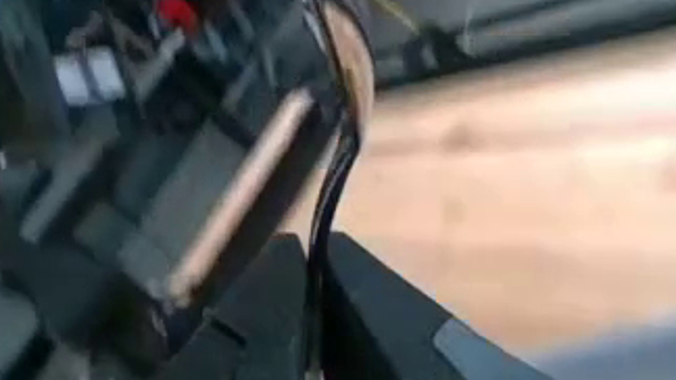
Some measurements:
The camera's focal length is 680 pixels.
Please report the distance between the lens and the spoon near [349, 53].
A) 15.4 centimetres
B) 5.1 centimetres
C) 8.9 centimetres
C)

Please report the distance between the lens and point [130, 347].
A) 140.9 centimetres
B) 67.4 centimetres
B)

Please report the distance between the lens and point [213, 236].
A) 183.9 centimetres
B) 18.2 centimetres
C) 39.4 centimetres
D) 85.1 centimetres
D)

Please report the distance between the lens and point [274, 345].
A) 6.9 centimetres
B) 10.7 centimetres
A)

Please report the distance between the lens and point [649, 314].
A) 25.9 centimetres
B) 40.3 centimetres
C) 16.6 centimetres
B)

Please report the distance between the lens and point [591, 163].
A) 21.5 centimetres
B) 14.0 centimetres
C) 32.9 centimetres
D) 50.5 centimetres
D)

